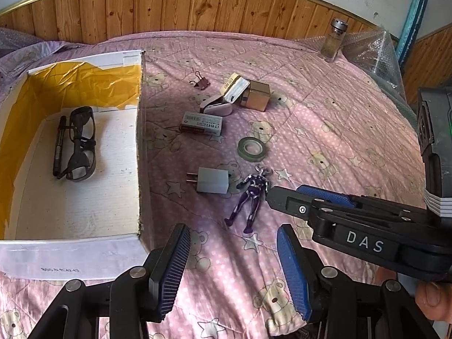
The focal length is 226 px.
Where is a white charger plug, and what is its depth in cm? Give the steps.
Location: (211, 179)
Opposite edges: (186, 178), (228, 182)
Apparent size = sqrt((228 - 186)^2 + (182 - 178)^2) = 42 px
Physical size ≈ 6.0 cm
Distance from the camera = focal length * physical size / apparent size = 226 * 6.0 / 42 = 32.3 cm
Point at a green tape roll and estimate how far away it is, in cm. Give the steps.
Location: (251, 149)
Opposite edges: (238, 143), (266, 156)
Apparent size = sqrt((266 - 238)^2 + (156 - 143)^2) = 31 px
Physical size ≈ 5.0 cm
Distance from the camera = focal length * physical size / apparent size = 226 * 5.0 / 31 = 36.5 cm
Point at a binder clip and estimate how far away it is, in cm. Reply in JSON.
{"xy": [200, 82], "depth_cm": 46.3}
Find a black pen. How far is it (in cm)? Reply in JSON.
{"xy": [59, 145], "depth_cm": 29.3}
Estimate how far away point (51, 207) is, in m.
0.24
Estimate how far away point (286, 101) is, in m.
0.49
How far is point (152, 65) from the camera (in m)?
0.49
